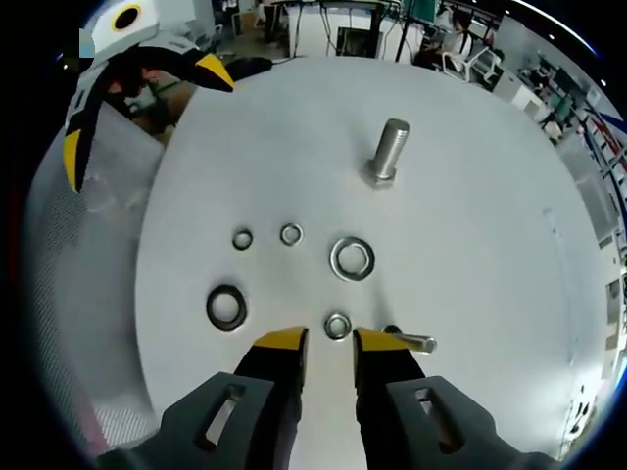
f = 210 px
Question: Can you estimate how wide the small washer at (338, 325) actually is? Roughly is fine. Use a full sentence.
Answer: The small washer at (338, 325) measures 2 cm across.

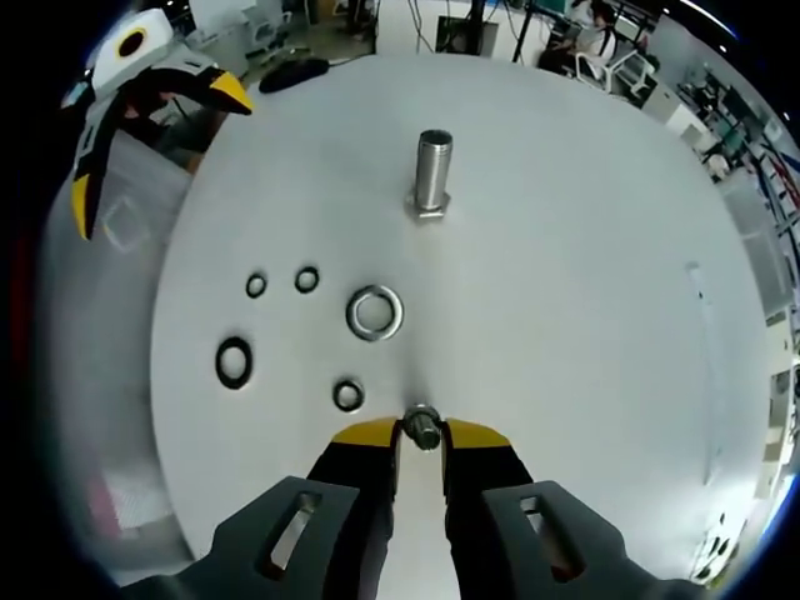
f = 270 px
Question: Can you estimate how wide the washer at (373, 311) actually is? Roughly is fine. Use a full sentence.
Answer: The washer at (373, 311) measures 3 cm across.

